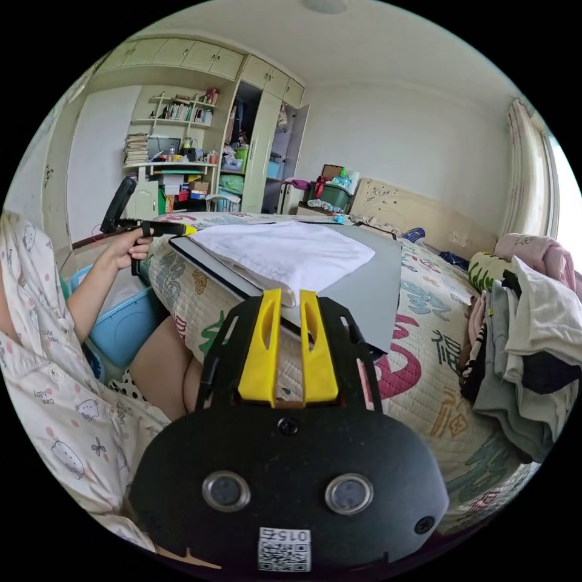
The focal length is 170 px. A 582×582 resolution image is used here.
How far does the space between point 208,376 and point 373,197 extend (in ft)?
9.462

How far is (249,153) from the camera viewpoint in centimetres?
220.5

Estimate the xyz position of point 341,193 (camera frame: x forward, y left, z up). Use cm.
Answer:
(218.4, -75.3, 146.0)

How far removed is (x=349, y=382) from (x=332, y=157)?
3.332m

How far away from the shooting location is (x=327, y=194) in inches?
88.90

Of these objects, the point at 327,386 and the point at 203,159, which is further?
the point at 203,159

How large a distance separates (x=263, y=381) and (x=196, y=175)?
10.123ft

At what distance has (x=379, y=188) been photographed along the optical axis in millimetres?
2083

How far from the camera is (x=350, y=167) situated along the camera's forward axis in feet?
7.312

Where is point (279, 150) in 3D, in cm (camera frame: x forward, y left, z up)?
(263.7, 20.5, 277.4)

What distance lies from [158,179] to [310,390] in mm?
2899

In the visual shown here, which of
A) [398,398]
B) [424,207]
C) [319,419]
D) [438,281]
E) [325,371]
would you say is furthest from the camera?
[424,207]

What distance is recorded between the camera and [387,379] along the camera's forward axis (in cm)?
15.6

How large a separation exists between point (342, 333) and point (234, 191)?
3.079 meters

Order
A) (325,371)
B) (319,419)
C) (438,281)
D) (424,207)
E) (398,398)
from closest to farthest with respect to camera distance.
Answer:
(319,419)
(325,371)
(398,398)
(438,281)
(424,207)

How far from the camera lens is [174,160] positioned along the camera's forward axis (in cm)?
157.9

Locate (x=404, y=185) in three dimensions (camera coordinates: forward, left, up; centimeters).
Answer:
(187.6, -166.5, 157.9)

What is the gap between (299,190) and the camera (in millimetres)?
2480

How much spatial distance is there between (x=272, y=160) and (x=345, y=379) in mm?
3727

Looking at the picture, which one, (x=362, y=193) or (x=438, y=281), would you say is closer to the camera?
(x=438, y=281)

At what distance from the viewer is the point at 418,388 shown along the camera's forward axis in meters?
0.144

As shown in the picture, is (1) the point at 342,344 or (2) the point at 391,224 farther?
(2) the point at 391,224

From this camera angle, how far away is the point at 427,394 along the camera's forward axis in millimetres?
136
